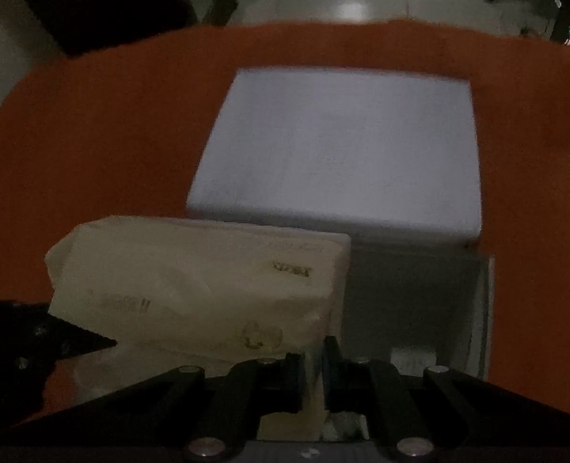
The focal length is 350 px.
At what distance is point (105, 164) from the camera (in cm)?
52.0

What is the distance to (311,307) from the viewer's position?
5.22 inches

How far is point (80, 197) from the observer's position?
20.11 inches

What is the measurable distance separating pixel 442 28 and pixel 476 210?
36.5 cm

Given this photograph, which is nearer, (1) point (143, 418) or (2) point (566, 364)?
(1) point (143, 418)

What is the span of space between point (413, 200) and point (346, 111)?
5.80 inches

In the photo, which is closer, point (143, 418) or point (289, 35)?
point (143, 418)

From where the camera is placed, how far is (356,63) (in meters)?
0.524

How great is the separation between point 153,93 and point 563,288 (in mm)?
691

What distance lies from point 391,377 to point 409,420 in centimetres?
2.3

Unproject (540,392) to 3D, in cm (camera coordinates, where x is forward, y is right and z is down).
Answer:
(32.4, 32.1, 19.7)

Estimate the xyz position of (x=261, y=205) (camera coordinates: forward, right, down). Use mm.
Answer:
(418, -28, -31)

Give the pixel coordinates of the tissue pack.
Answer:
(200, 282)

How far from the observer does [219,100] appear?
20.54 inches

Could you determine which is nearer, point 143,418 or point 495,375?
point 143,418

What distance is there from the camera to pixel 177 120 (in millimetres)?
514

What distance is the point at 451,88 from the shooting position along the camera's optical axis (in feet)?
1.413

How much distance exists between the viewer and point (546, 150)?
16.42 inches
